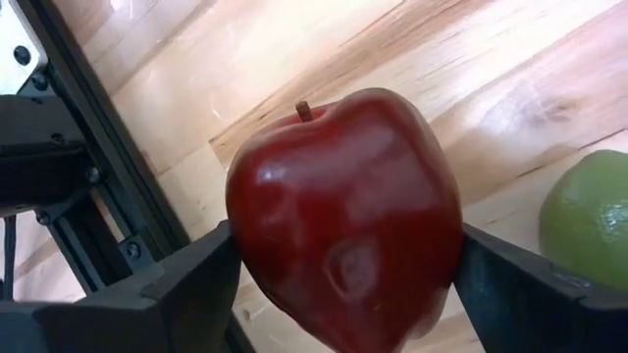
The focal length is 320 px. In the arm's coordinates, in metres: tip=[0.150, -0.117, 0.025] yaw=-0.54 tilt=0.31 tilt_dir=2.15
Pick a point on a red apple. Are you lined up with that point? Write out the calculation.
Red apple: at (342, 221)
Going straight down, the gripper lands at: (346, 234)
Gap right in the image ≈ 0.004 m
Gap up in the image ≈ 0.014 m
Image right, in the arm's axes = (cos(yaw), sin(yaw)) = (cos(-0.54), sin(-0.54)) = (0.858, -0.514)
Image up, in the arm's axes = (-sin(yaw), cos(yaw)) = (0.514, 0.858)
Move = gap right × image right + gap up × image up = 0.004 × (0.858, -0.514) + 0.014 × (0.514, 0.858) = (0.011, 0.010) m
Goal = tip + move = (0.150, -0.117) + (0.011, 0.010) = (0.161, -0.107) m
Distance to move = √(0.011² + 0.010²) = 0.015 m
Lined up (within 0.02 m)? 0.015 < 0.02, so yes
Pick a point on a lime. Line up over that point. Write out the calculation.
Lime: at (587, 230)
Going straight down, the gripper lands at: (346, 234)
Gap right in the image ≈ 0.070 m
Gap up in the image ≈ 0.007 m
Image right, in the arm's axes = (cos(yaw), sin(yaw)) = (cos(-0.54), sin(-0.54)) = (0.858, -0.514)
Image up, in the arm's axes = (-sin(yaw), cos(yaw)) = (0.514, 0.858)
Move = gap right × image right + gap up × image up = 0.070 × (0.858, -0.514) + 0.007 × (0.514, 0.858) = (0.064, -0.030) m
Goal = tip + move = (0.150, -0.117) + (0.064, -0.030) = (0.214, -0.147) m
Distance to move = √(0.064² + (-0.030)²) = 0.071 m
Lined up to begin with (within 0.02 m)? 0.071 ≥ 0.02, so no
